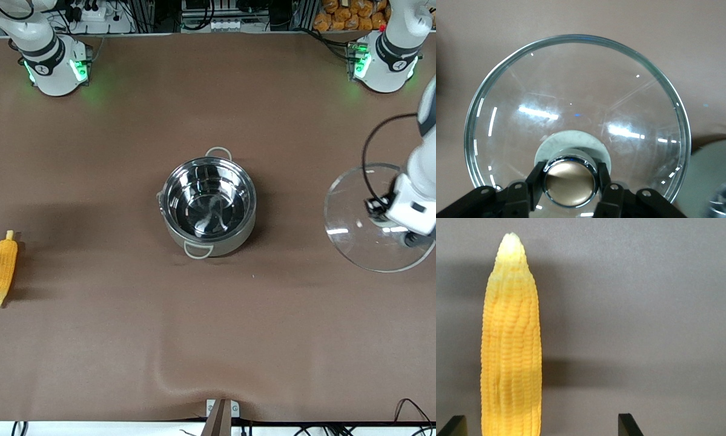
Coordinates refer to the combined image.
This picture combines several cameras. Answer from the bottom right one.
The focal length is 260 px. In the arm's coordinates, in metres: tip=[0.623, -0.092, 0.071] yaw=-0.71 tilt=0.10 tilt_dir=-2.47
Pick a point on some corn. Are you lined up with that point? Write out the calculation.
Corn: at (511, 363)
Where the gripper would land: (549, 370)
Offset right in the image: about -0.026 m
Offset up in the image: about 0.024 m
Image right, in the arm's axes = (cos(yaw), sin(yaw)) = (cos(-0.71), sin(-0.71)) = (0.758, -0.652)
Image up, in the arm's axes = (-sin(yaw), cos(yaw)) = (0.652, 0.758)
Move = offset right * image right + offset up * image up = -0.026 * (0.758, -0.652) + 0.024 * (0.652, 0.758) = (-0.004, 0.035) m
Target = tip + move = (0.623, -0.092) + (-0.004, 0.035) = (0.619, -0.057) m
Distance to move = sqrt((-0.004)^2 + 0.035^2) = 0.035 m
Lined up (within 0.02 m)? 0.035 >= 0.02, so no
